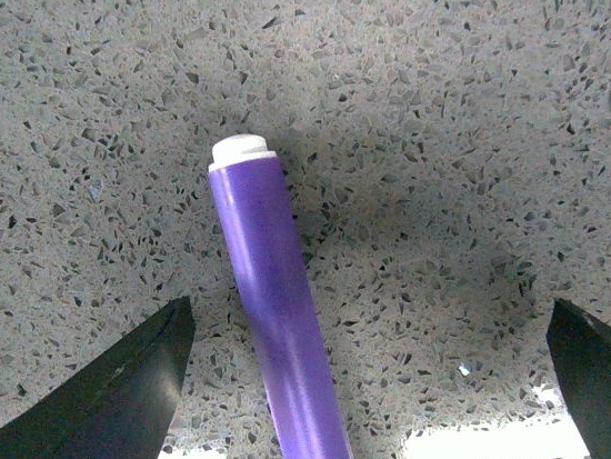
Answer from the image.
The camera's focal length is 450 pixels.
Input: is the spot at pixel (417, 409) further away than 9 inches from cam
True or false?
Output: False.
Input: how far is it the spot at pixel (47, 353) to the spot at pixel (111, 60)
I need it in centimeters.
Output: Roughly 7.2 centimeters.
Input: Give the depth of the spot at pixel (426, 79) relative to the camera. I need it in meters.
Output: Roughly 0.104 meters.
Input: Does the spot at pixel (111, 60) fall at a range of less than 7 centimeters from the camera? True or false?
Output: False.
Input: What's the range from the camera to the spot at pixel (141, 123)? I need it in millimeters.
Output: Roughly 106 millimeters.
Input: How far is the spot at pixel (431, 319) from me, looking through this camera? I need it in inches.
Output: Roughly 4.2 inches.
